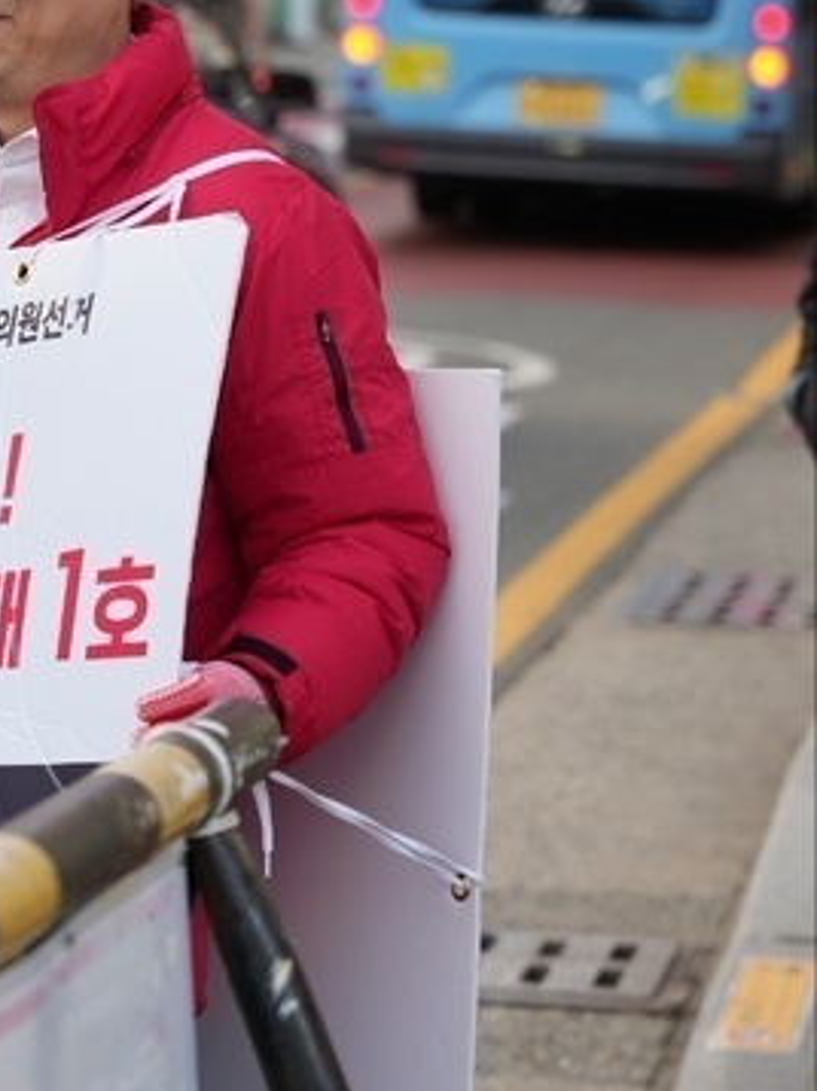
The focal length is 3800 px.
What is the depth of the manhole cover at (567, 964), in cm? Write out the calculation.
Edges: (479, 963), (671, 976)
Actual size ≈ 34.7 cm
Apparent size = sqrt((671 - 479)^2 + (976 - 963)^2) = 192 px
Distance = focal length * actual size / apparent size = 3800 * 34.7 / 192 = 686.8 cm
